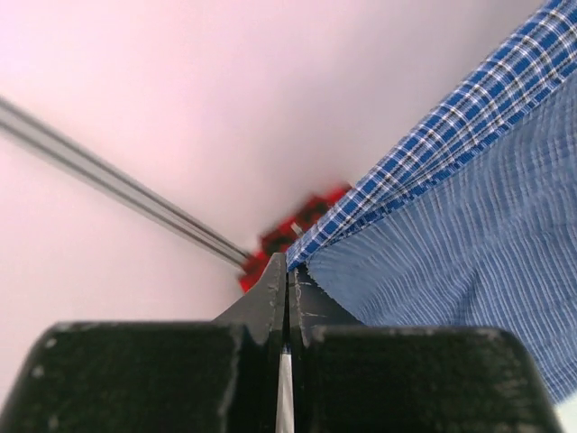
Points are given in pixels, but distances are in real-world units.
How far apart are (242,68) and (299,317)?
0.446 m

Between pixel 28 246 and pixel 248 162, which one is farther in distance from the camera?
pixel 248 162

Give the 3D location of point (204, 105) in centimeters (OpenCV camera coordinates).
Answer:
(-12.2, -15.8, 48.9)

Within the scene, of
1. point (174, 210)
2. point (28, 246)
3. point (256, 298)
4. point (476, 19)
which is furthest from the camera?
point (174, 210)

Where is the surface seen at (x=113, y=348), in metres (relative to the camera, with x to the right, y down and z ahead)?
(-0.017, 0.012, 0.033)

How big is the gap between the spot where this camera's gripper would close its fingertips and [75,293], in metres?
0.330

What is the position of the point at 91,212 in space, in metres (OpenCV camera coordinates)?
(-0.260, -0.009, 0.455)

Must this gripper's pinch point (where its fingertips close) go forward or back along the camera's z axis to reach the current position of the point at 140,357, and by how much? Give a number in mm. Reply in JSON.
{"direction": "back", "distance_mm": 117}

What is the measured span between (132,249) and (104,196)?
85 mm

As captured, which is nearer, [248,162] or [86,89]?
[86,89]

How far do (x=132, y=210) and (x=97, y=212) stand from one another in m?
0.069

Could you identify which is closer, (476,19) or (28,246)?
(28,246)

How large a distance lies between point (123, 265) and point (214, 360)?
47.8 centimetres

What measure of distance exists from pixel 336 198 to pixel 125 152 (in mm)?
383

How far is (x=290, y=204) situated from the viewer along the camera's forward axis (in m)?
0.691

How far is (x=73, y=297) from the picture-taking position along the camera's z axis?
0.372m

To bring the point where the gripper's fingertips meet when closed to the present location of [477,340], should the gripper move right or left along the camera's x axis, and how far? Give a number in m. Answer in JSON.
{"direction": "right", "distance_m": 0.020}

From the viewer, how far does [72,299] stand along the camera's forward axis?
370 mm

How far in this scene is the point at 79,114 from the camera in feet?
1.470

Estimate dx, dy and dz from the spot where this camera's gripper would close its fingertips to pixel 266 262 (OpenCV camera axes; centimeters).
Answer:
(-4.6, 6.3, 52.1)

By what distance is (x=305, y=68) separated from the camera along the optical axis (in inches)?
19.13

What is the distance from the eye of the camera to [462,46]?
520mm

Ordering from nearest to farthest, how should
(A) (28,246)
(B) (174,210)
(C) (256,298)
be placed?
(C) (256,298)
(A) (28,246)
(B) (174,210)

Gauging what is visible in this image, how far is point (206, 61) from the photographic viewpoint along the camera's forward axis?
445 mm

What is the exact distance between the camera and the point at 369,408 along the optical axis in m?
0.030

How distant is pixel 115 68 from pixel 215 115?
13.6 centimetres

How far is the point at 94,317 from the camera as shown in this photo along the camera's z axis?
1.256 ft
